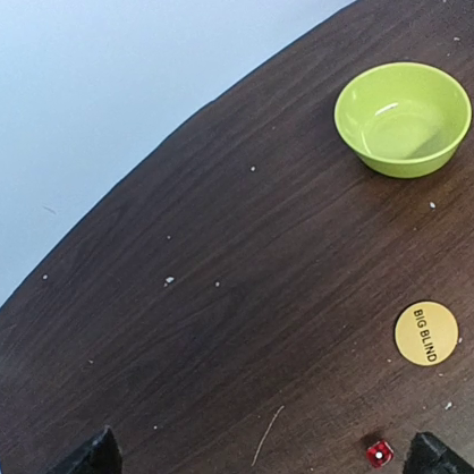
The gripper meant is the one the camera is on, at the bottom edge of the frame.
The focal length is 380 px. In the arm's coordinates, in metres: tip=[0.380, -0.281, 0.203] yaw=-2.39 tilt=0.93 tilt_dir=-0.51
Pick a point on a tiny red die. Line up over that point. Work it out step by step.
Tiny red die: pixel (380, 454)
Spot straight below the gripper: (359, 438)
Offset right in the picture ≈ 0.017 m
Offset up in the picture ≈ -0.011 m
Picture right, in the arm's axes = (cos(yaw), sin(yaw)) = (cos(-2.39), sin(-2.39)) = (-0.731, -0.683)
Picture up, in the arm's axes = (-sin(yaw), cos(yaw)) = (0.683, -0.731)
Move = offset right × picture right + offset up × picture up = 0.017 × (-0.731, -0.683) + (-0.011) × (0.683, -0.731) = (-0.020, -0.004) m
Goal = tip + move = (0.380, -0.281) + (-0.020, -0.004) = (0.360, -0.285) m
Length of the move = √((-0.020)² + (-0.004)²) = 0.02040 m
Lined up before moving (within 0.02 m)? 0.02040 ≥ 0.02, so no
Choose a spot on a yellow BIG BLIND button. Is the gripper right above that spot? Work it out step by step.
Yellow BIG BLIND button: pixel (425, 331)
Spot straight below the gripper: (359, 438)
Offset right in the picture ≈ 0.056 m
Offset up in the picture ≈ 0.074 m
Picture right, in the arm's axes = (cos(yaw), sin(yaw)) = (cos(-2.39), sin(-2.39)) = (-0.731, -0.683)
Picture up, in the arm's axes = (-sin(yaw), cos(yaw)) = (0.683, -0.731)
Move = offset right × picture right + offset up × picture up = 0.056 × (-0.731, -0.683) + 0.074 × (0.683, -0.731) = (0.010, -0.092) m
Goal = tip + move = (0.380, -0.281) + (0.010, -0.092) = (0.390, -0.373) m
Length of the move = √(0.010² + (-0.092)²) = 0.093 m
Lined up (within 0.02 m)? 0.093 ≥ 0.02, so no
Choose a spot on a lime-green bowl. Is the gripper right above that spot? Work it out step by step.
Lime-green bowl: pixel (403, 113)
Spot straight below the gripper: (359, 438)
Offset right in the picture ≈ 0.074 m
Offset up in the picture ≈ 0.270 m
Picture right, in the arm's axes = (cos(yaw), sin(yaw)) = (cos(-2.39), sin(-2.39)) = (-0.731, -0.683)
Picture up, in the arm's axes = (-sin(yaw), cos(yaw)) = (0.683, -0.731)
Move = offset right × picture right + offset up × picture up = 0.074 × (-0.731, -0.683) + 0.270 × (0.683, -0.731) = (0.130, -0.248) m
Goal = tip + move = (0.380, -0.281) + (0.130, -0.248) = (0.510, -0.529) m
Length of the move = √(0.130² + (-0.248)²) = 0.280 m
Lined up (within 0.02 m)? 0.280 ≥ 0.02, so no
